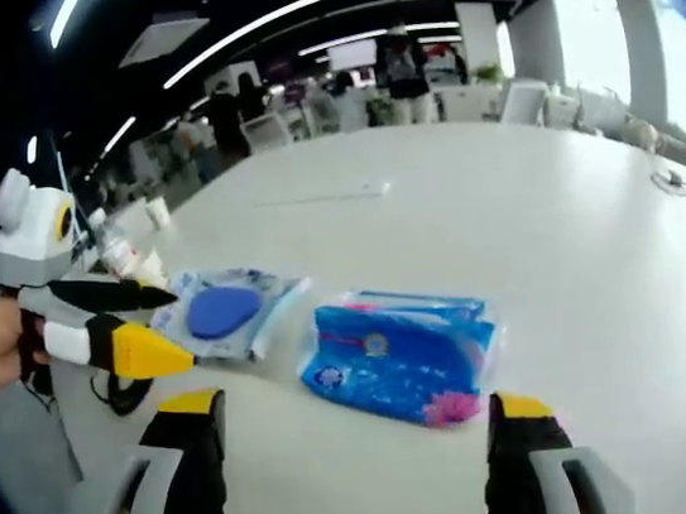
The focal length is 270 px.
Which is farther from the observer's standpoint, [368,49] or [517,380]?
[368,49]

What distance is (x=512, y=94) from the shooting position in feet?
3.283

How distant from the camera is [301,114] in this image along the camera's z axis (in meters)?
3.198

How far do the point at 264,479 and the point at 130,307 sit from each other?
18.4cm

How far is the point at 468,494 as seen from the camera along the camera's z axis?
9.5cm

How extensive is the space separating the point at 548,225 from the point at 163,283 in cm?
52.0

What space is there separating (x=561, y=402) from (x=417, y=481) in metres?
0.113

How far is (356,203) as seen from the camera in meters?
0.416

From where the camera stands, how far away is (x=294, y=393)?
0.608ft

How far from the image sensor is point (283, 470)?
0.443ft

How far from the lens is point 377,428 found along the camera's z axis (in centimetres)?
14.9

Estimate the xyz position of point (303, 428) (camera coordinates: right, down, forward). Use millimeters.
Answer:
(-29, 121, 160)

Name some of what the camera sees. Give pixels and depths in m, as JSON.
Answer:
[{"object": "white table", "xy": [543, 235], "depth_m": 0.251}, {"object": "blue tissue pack", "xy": [402, 355], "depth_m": 0.179}]

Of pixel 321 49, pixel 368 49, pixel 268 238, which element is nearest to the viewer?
pixel 268 238

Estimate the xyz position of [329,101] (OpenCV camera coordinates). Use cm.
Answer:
(-19.3, -199.2, 301.0)

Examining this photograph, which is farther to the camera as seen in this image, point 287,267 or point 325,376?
point 287,267

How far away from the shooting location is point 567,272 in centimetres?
20.0

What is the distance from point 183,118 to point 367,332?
14.104 feet
